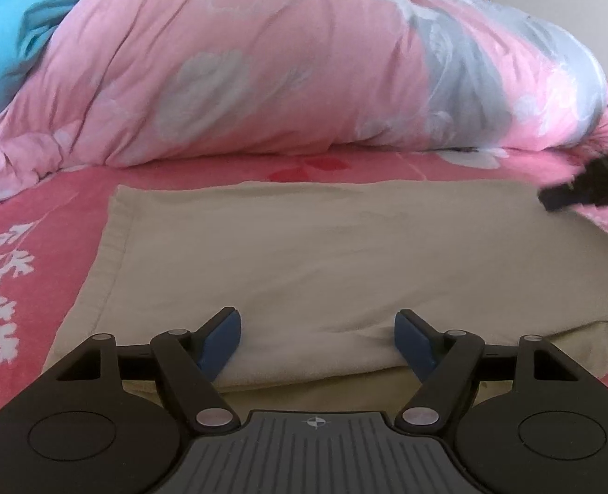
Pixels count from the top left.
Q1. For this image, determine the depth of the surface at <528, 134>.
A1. approx. 18.6 inches

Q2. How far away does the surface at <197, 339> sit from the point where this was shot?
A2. approx. 4.1 inches

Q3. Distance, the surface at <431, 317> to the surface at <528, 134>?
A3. approx. 19.1 inches

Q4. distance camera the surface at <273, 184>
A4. approx. 11.1 inches

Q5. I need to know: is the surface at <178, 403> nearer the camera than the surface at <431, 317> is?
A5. yes

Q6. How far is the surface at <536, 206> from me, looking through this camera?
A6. approx. 11.5 inches

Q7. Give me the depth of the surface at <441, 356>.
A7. approx. 3.9 inches

